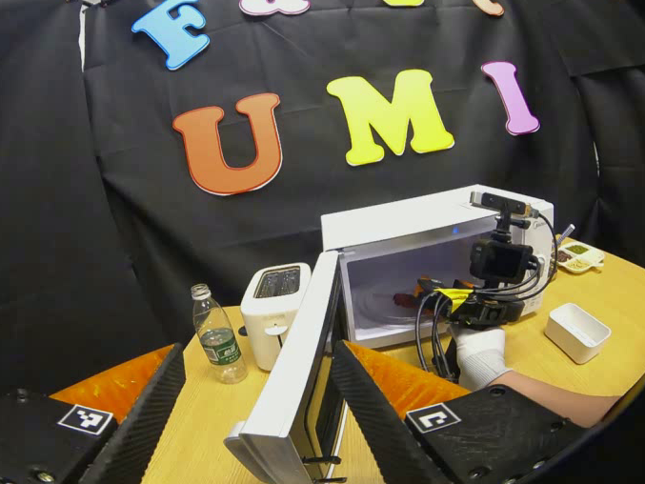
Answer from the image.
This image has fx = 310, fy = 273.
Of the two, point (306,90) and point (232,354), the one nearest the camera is point (232,354).
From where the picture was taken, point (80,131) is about 60.3 centimetres away.
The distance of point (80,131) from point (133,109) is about 18.0 centimetres.
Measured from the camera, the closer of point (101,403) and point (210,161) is point (101,403).
